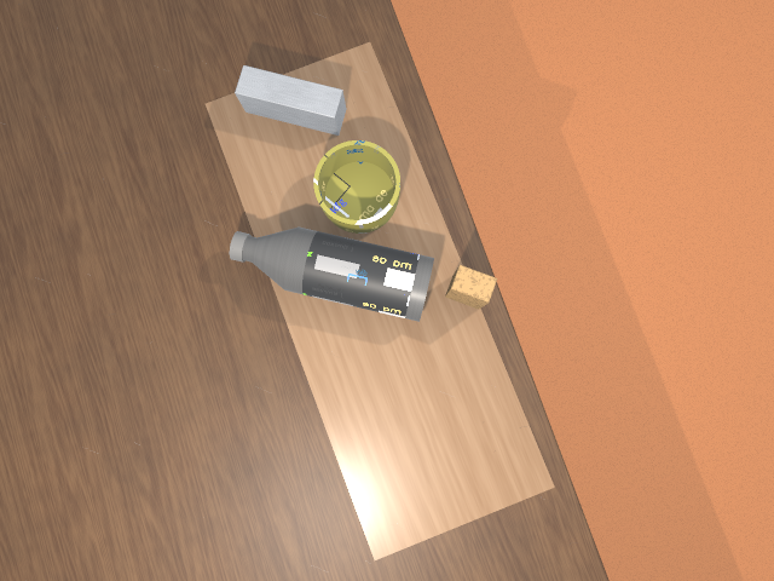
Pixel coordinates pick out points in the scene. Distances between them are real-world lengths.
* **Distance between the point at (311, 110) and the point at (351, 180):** 3.4 in
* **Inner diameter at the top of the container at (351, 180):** 3.1 in
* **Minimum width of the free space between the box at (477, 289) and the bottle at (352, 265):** 0.9 in
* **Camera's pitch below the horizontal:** 83 deg
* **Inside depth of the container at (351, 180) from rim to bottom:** 1.8 in
